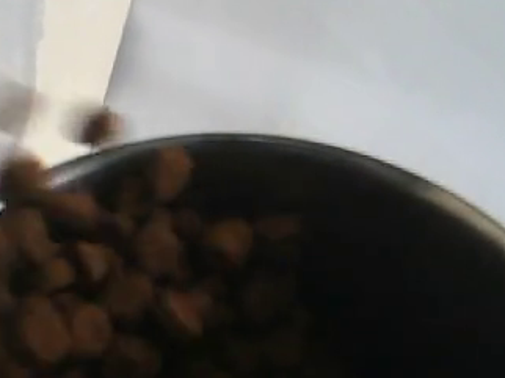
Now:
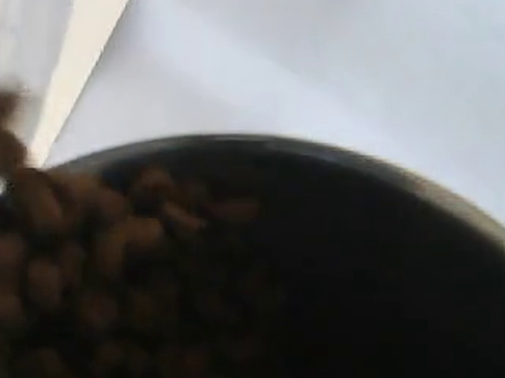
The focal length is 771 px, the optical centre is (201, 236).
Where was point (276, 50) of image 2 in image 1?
[274, 32]
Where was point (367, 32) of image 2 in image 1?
out of view
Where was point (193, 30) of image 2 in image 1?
[191, 33]
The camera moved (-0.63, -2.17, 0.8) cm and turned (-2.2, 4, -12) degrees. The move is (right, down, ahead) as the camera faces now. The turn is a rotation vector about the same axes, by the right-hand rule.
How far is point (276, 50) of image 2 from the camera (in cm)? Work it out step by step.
Match in image 1: (274, 32)
Lens distortion: small
Corrected for the turn = (274, 32) rotated by (2.2, -4, 12) degrees = (265, 16)
Disparity in y = 16 − 50 = -34 px
Pixels from centre = 16 − 236 = -220 px
Depth = (focal length × move down − pixels from centre × move ahead) / disparity = (771 × (-2.17) − (-220) × 0.8) / (-34) = (-1673.07 − (-176)) / (-34) = -1497.07 / (-34) = 44.0 cm
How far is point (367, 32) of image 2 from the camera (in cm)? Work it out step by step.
Match in image 1: out of view, so can't triangulate
Depth ≈ 41.0 cm
